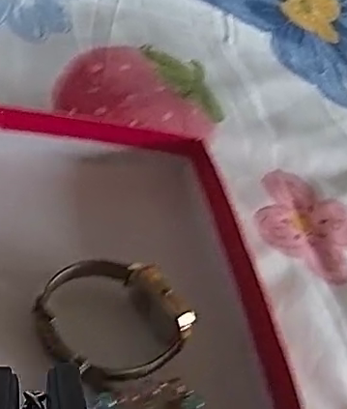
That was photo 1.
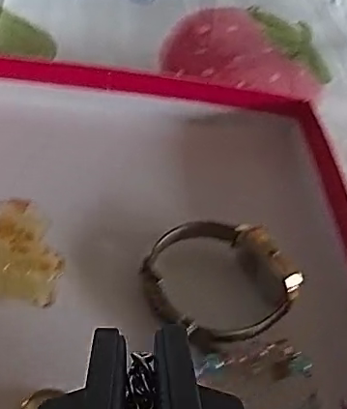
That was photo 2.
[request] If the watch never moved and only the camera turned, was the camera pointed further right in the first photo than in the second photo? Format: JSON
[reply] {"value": "yes"}
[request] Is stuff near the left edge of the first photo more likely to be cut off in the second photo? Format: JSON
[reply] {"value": "no"}
